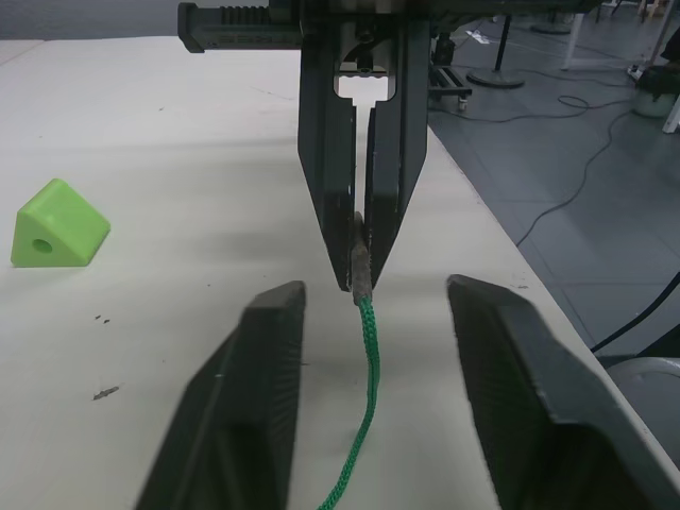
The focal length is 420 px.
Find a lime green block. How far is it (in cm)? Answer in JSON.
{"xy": [60, 231], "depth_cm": 17.4}
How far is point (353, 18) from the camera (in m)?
0.113
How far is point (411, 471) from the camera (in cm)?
11.4
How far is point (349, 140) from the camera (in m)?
0.107
